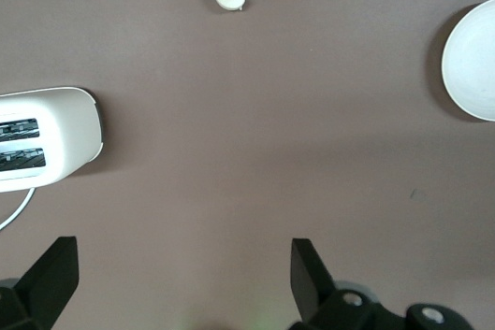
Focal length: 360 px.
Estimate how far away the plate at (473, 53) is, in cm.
58.2
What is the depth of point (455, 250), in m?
0.654
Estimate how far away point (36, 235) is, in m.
0.683
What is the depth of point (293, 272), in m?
0.147
